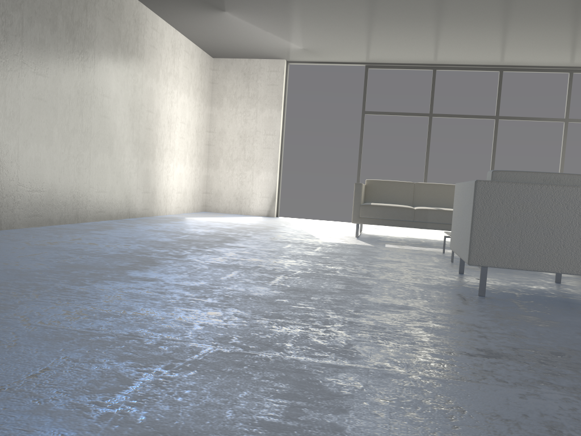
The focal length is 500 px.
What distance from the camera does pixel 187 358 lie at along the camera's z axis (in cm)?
139

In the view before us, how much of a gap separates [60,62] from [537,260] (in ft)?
13.7

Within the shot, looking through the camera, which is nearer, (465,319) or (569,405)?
(569,405)

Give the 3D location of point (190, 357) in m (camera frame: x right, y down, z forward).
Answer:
(-0.28, 0.39, 1.40)

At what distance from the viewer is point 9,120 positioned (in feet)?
13.0

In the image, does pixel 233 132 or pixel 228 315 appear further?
pixel 233 132

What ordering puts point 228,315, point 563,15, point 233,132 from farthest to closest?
point 233,132
point 563,15
point 228,315

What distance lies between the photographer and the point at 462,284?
2902mm

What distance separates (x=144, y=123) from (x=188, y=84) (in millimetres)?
1462

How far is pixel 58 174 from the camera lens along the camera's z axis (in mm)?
4602

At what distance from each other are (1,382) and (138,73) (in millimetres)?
5270

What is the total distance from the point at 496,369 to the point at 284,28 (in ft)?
18.8

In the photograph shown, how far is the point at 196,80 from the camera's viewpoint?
7.57 meters

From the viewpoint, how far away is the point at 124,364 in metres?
1.32

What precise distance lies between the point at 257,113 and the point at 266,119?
168mm

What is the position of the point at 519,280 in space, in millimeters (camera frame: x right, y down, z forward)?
(1466, 398, 3221)

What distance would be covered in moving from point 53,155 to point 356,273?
3053mm

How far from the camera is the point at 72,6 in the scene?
461 centimetres

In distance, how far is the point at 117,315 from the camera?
1.77 metres

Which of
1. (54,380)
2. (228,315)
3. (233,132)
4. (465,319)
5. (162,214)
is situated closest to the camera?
(54,380)

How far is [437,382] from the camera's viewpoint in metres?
1.33

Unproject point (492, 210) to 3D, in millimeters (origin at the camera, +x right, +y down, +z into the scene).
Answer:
(1018, -39, 2539)

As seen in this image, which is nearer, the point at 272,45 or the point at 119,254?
the point at 119,254
